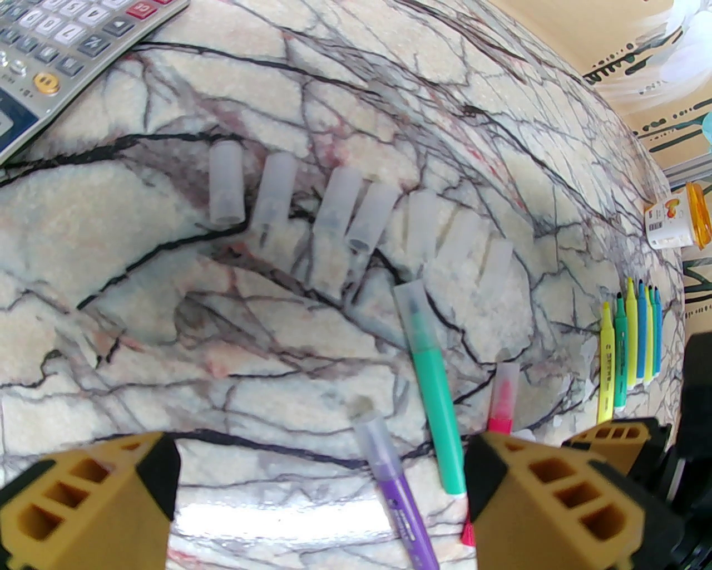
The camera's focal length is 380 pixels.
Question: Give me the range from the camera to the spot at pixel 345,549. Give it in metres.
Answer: 0.159 metres

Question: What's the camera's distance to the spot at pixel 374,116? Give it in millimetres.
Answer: 204 millimetres

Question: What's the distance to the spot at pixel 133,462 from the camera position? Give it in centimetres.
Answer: 6.9 centimetres

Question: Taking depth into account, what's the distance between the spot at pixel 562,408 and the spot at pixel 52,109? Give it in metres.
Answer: 0.379 metres

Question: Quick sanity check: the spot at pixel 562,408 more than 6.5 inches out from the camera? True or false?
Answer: true

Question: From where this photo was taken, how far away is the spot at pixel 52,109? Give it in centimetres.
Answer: 11.9 centimetres

